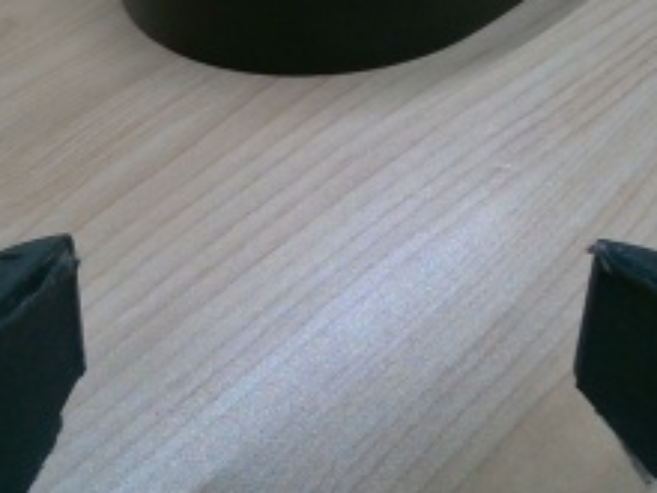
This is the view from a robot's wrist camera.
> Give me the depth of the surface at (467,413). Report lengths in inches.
5.1 in
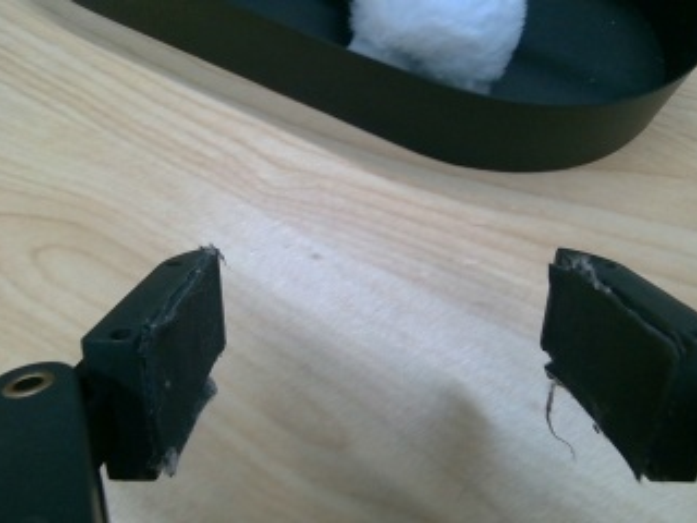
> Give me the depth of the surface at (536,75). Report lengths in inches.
7.3 in
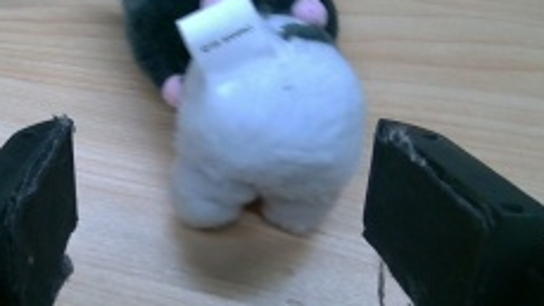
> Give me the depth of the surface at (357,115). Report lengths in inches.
5.3 in
